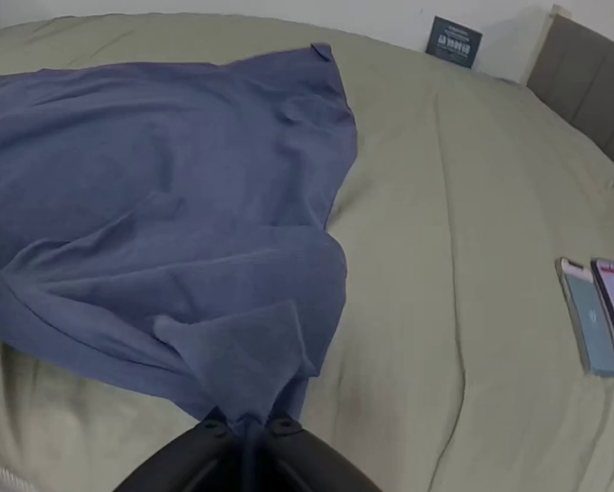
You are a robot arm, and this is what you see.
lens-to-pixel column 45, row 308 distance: 14.5 cm
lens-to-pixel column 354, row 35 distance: 86.0 cm
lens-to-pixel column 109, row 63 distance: 47.2 cm
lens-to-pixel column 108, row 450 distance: 14.4 cm
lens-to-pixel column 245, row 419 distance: 9.7 cm
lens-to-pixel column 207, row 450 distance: 7.5 cm
